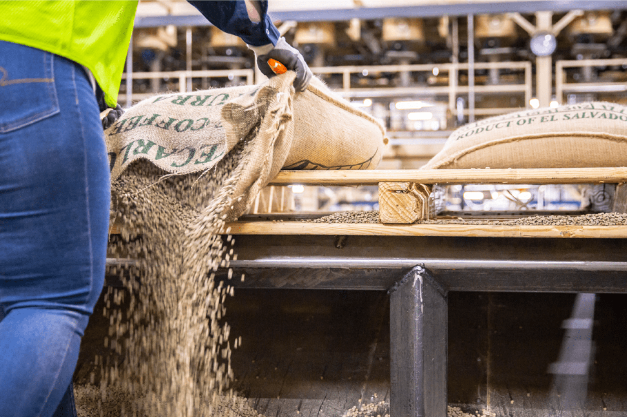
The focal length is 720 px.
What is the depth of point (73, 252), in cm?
116.1
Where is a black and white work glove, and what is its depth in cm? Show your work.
Location: (285, 59)
Opposite edges: (248, 45), (311, 77)
Size in the image = √((311 - 248)² + (77 - 45)²) = 71 px
Actual size ≈ 14.9 cm
Depth = focal length × actual size / size in the image = 720 × 14.9 / 71 = 151.1 cm
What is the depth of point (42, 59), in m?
1.161
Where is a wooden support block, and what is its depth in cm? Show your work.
Location: (404, 202)
Opposite edges: (379, 202), (432, 202)
Size in the image = 432 - 379 = 53 px
Actual size ≈ 11.7 cm
Depth = focal length × actual size / size in the image = 720 × 11.7 / 53 = 158.9 cm
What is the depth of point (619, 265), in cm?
148.6
